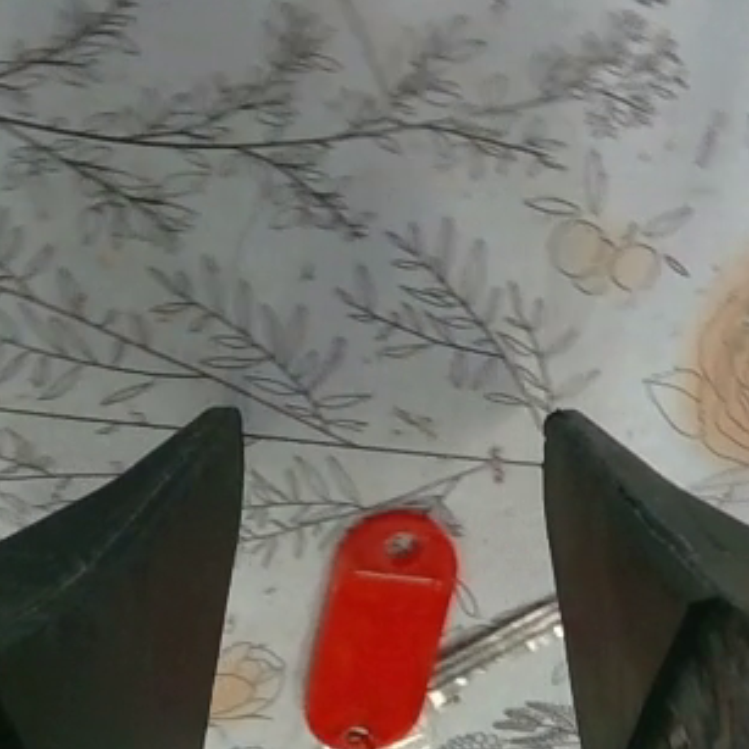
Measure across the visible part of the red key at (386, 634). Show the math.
Real size ~ 2.3 cm
Opposite edges: (319, 617), (438, 647)
Size in pixels = sqrt((438 - 319)**2 + (647 - 617)**2) = 123 px
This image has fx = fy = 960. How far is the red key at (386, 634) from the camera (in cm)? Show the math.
Distance = focal length * real size / size in pixels = 960 * 2.3 / 123 = 18.0 cm
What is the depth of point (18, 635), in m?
0.064
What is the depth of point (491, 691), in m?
0.181
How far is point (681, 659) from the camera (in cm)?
7.9
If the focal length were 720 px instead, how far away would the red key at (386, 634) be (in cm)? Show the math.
Distance = focal length * real size / size in pixels = 720 * 2.3 / 123 = 13.5 cm
